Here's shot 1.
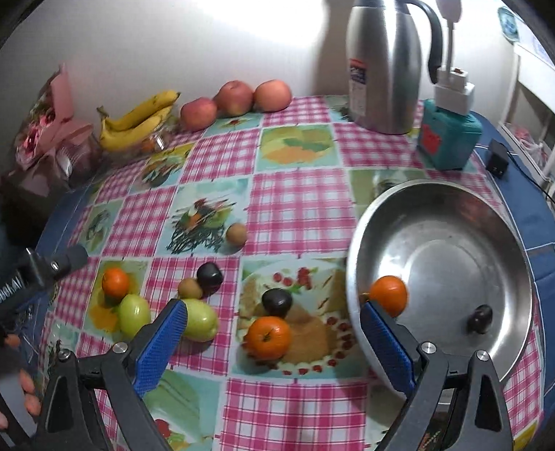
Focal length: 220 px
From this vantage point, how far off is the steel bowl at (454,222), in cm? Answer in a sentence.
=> Relative to the camera, the steel bowl at (454,222) sits at a depth of 19.8 cm.
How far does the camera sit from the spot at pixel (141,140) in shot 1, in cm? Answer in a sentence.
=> Relative to the camera, the spot at pixel (141,140) in shot 1 sits at a depth of 36.7 cm.
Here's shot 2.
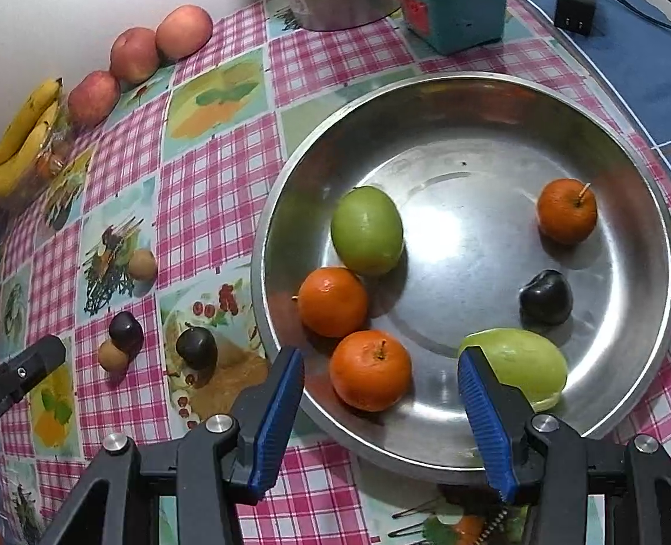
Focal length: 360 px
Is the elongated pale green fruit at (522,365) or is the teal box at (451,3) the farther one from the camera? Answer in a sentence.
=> Comparing the teal box at (451,3) and the elongated pale green fruit at (522,365), the more distant object is the teal box.
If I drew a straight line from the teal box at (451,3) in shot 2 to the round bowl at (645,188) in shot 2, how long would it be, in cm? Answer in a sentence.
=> The teal box at (451,3) in shot 2 and the round bowl at (645,188) in shot 2 sit about 18.0 cm from each other.
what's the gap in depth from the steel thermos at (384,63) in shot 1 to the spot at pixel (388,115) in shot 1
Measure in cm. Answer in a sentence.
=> The additional distance from the camera to the spot at pixel (388,115) in shot 1, beyond the steel thermos at (384,63) in shot 1, is 6.2 cm.
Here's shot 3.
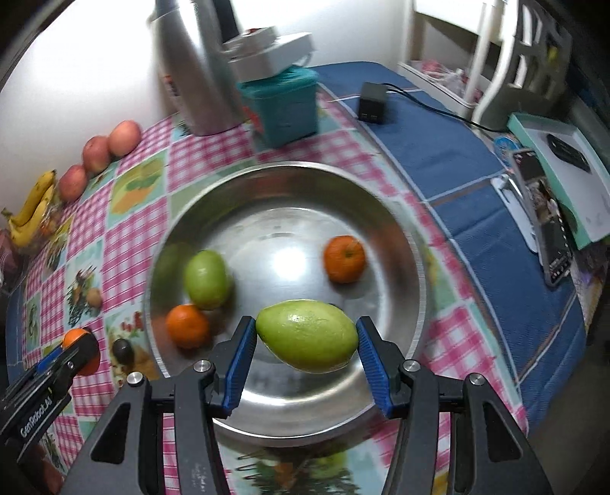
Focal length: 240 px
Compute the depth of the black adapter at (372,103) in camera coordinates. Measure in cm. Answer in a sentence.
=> Judging by eye, the black adapter at (372,103) is 23.6 cm from the camera.
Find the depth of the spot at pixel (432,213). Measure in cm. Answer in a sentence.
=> The camera's distance to the spot at pixel (432,213) comes out to 20.5 cm.
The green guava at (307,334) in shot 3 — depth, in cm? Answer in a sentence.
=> Along the camera's viewing axis, the green guava at (307,334) in shot 3 is 10.4 cm out.
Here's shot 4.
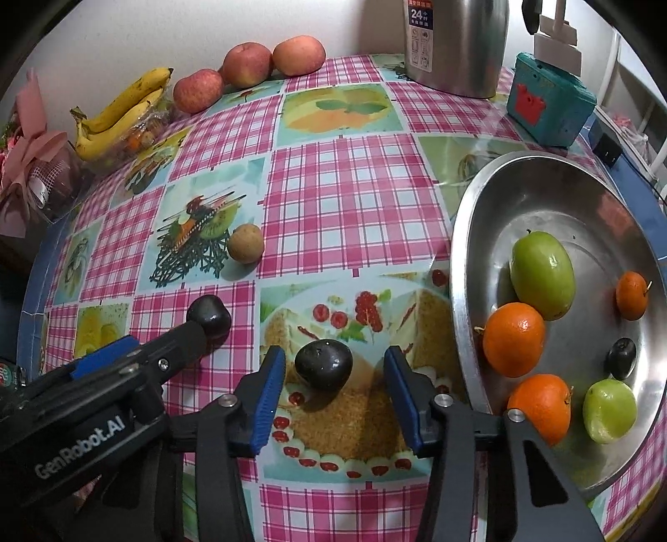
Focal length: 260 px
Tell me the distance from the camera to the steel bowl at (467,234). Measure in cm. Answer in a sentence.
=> From the viewpoint of this photo, the steel bowl at (467,234) is 10.7 cm away.
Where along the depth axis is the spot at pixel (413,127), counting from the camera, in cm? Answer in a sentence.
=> The scene depth at the spot at pixel (413,127) is 18.2 cm.
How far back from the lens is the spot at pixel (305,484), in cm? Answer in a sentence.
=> The spot at pixel (305,484) lies at roughly 10.4 cm from the camera.
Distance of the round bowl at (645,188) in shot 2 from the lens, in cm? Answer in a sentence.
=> The estimated depth of the round bowl at (645,188) in shot 2 from the camera is 13.8 cm.
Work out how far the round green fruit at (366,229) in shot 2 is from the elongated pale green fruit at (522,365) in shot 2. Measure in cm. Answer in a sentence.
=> As the crow flies, the round green fruit at (366,229) in shot 2 to the elongated pale green fruit at (522,365) in shot 2 is 9.6 cm.
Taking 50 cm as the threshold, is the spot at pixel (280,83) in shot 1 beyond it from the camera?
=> no
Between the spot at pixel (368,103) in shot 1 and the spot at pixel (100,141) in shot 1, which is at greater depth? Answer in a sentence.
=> Depth comparison of the spot at pixel (368,103) in shot 1 and the spot at pixel (100,141) in shot 1: the farther is the spot at pixel (100,141) in shot 1.
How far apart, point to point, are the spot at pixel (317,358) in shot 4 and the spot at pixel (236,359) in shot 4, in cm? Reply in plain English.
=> Straight-line distance, the spot at pixel (317,358) in shot 4 to the spot at pixel (236,359) in shot 4: 5.4 cm.
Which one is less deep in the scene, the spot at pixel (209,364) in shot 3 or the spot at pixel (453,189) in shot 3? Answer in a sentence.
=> Between the spot at pixel (453,189) in shot 3 and the spot at pixel (209,364) in shot 3, the nearer to the camera turns out to be the spot at pixel (209,364) in shot 3.
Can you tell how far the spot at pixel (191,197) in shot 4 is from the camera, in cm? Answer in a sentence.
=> The spot at pixel (191,197) in shot 4 has a depth from the camera of 19.3 cm.
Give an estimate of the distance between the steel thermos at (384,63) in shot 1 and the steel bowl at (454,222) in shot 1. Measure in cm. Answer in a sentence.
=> The segment joining the steel thermos at (384,63) in shot 1 and the steel bowl at (454,222) in shot 1 has a length of 23.1 cm.
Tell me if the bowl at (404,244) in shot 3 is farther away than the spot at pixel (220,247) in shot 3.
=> no
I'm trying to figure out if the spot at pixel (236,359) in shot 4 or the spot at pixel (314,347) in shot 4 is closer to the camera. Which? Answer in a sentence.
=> In the comparison between the spot at pixel (236,359) in shot 4 and the spot at pixel (314,347) in shot 4, the closer to the camera is the spot at pixel (314,347) in shot 4.
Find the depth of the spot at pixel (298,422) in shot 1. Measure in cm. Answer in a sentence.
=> The estimated depth of the spot at pixel (298,422) in shot 1 from the camera is 12.5 cm.
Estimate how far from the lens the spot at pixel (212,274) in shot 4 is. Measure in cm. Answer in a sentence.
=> The z-distance from the camera to the spot at pixel (212,274) in shot 4 is 15.8 cm.
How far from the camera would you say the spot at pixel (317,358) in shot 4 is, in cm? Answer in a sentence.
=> Judging by eye, the spot at pixel (317,358) in shot 4 is 11.1 cm from the camera.
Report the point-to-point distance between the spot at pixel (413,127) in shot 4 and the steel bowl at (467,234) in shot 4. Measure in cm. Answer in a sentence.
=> The distance separating the spot at pixel (413,127) in shot 4 and the steel bowl at (467,234) in shot 4 is roughly 13.6 cm.
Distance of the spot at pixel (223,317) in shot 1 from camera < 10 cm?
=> no
